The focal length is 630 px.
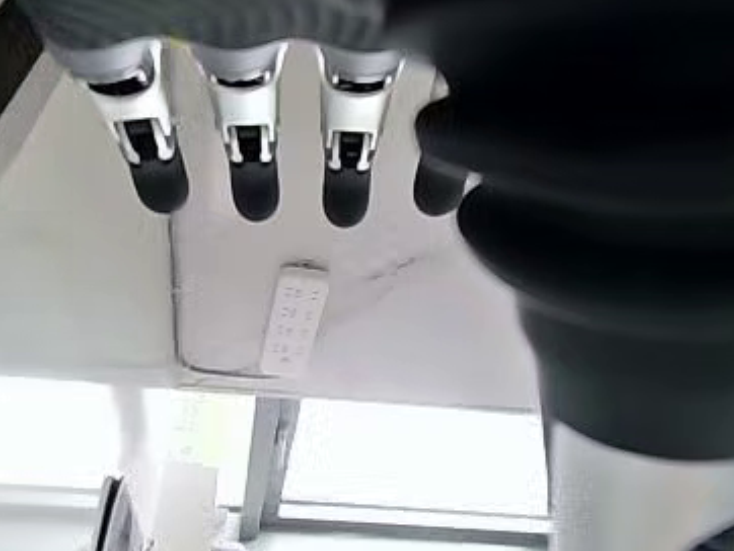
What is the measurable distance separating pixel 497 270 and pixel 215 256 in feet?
2.739

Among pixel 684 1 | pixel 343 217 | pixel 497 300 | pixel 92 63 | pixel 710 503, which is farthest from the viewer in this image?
pixel 497 300

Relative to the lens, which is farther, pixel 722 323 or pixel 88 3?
pixel 88 3

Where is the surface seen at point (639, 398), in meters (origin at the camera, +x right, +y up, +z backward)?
(0.028, -0.013, -0.067)

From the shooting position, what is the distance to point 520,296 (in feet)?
0.232

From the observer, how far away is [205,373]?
41.25 inches

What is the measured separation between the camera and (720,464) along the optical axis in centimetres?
6.9

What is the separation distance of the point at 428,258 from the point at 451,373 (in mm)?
264

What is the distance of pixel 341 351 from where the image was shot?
3.391ft

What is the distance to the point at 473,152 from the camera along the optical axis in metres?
0.065

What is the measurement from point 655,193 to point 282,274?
32.93 inches

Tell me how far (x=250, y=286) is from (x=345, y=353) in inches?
8.28

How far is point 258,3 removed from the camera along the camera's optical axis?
0.078m

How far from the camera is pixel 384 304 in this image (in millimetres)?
963

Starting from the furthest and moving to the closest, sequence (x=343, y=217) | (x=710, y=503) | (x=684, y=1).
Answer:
(x=343, y=217)
(x=710, y=503)
(x=684, y=1)

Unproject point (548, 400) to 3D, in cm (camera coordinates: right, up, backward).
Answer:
(2.2, -1.5, -7.8)

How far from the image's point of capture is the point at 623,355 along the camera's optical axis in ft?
0.214

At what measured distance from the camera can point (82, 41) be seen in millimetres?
92

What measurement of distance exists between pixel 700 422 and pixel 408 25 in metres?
0.050

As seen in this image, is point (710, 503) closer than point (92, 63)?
Yes

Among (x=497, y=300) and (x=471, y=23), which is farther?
(x=497, y=300)

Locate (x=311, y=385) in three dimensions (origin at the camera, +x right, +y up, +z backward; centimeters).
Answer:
(-10.1, -19.4, -108.9)
